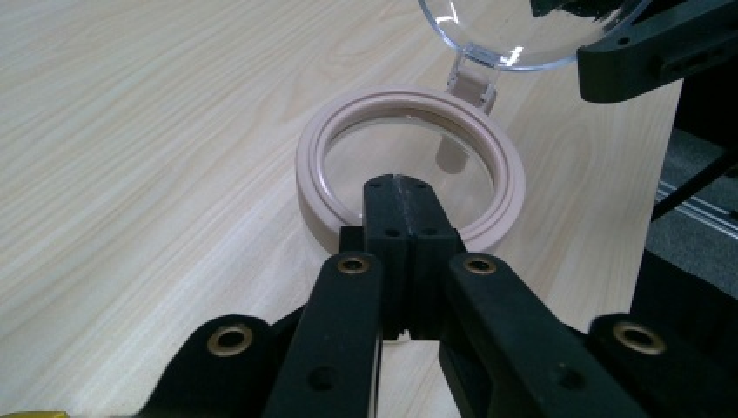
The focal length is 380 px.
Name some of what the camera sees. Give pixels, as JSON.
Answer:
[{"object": "rim ring", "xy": [409, 164]}]

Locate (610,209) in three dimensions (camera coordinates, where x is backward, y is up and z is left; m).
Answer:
(-0.248, -0.001, -0.161)

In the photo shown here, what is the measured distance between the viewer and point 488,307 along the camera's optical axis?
0.204ft

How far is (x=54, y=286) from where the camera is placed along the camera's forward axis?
189 mm

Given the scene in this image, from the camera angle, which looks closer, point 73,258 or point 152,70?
point 73,258

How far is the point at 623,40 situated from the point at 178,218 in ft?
0.727

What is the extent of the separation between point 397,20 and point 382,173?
0.191 meters

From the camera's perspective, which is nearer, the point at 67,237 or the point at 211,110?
the point at 67,237

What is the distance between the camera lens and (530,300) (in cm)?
6.4

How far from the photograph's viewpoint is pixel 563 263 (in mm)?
222

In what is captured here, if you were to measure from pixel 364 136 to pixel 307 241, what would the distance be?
3.57 inches

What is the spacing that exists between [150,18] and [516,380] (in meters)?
0.395

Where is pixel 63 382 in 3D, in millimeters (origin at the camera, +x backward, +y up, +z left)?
(-166, -77, 135)

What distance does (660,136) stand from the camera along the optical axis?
29.5 cm

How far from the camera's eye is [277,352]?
6.3 centimetres

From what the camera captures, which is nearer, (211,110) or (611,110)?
(211,110)

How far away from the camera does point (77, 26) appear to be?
311 mm

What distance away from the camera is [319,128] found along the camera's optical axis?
0.128 m
